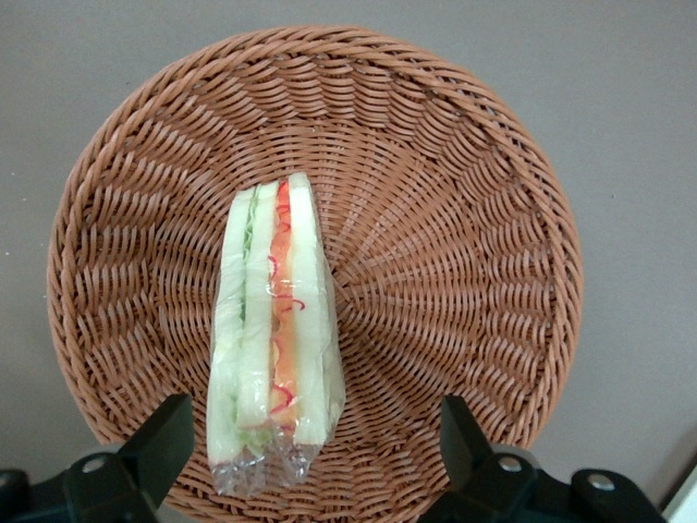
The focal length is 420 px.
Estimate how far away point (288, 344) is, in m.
0.184
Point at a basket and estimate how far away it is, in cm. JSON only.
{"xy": [456, 218], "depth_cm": 26.4}
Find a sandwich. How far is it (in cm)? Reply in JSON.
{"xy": [271, 339], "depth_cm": 18.5}
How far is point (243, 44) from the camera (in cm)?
21.3
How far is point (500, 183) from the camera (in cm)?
23.6
